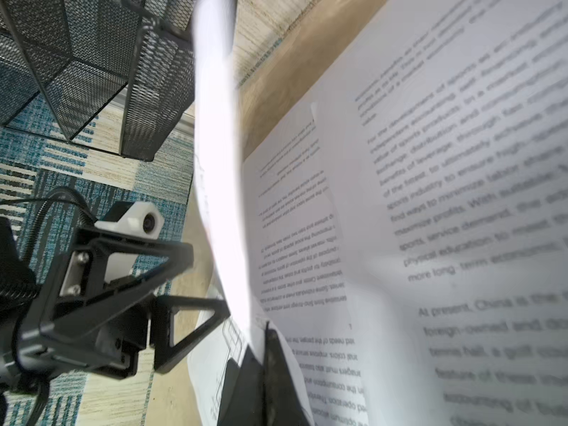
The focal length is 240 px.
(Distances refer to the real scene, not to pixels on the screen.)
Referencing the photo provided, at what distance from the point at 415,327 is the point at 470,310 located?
0.068ft

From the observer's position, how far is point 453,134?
0.11m

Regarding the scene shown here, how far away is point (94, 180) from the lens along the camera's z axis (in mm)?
425

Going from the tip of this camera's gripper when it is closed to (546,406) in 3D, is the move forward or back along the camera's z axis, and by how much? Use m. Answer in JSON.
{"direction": "back", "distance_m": 0.020}

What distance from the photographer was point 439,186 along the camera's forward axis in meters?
0.11

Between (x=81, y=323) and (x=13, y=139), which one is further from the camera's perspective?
(x=13, y=139)

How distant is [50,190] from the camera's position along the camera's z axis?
1.270ft

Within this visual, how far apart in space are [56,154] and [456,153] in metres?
0.56

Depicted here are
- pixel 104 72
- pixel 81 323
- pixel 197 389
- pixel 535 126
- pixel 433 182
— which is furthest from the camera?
pixel 104 72

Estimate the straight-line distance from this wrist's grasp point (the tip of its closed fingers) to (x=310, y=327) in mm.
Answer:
61

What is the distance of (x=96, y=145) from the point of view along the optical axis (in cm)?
42.8

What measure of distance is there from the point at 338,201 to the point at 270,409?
110 millimetres

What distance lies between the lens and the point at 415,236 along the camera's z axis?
4.36 inches

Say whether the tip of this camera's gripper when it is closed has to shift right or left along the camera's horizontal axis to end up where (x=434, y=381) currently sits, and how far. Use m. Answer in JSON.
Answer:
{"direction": "right", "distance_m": 0.065}

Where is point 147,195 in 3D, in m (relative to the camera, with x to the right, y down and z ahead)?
(-0.288, -0.035, 0.477)

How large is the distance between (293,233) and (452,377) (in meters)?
0.11

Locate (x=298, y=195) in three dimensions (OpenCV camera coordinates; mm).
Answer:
(10, -13, 182)

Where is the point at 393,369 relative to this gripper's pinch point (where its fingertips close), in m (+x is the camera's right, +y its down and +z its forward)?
(0.056, 0.013, 0.013)

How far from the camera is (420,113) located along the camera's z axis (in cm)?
12.0

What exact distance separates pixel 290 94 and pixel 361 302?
0.580 feet

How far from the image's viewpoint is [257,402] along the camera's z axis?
6.2 cm

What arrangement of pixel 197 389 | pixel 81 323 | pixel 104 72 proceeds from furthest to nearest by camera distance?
pixel 104 72
pixel 197 389
pixel 81 323

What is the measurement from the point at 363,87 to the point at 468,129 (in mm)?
69

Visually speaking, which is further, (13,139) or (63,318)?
(13,139)

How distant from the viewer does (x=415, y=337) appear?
0.338 feet

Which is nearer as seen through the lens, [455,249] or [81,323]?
[455,249]

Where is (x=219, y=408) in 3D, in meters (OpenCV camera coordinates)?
(-0.057, 0.159, 0.206)
